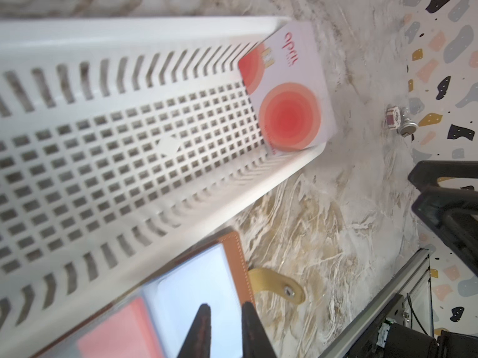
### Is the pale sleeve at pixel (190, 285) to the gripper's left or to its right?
Left.

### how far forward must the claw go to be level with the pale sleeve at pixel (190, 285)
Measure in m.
0.049 meters.

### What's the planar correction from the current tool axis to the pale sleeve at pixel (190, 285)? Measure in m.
Left by 0.025 meters, down by 0.035 meters.

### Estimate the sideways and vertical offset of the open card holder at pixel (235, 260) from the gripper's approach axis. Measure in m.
Right by 0.009 meters, down by 0.037 meters.

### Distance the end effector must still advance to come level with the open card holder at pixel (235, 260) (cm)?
7.6 centimeters.

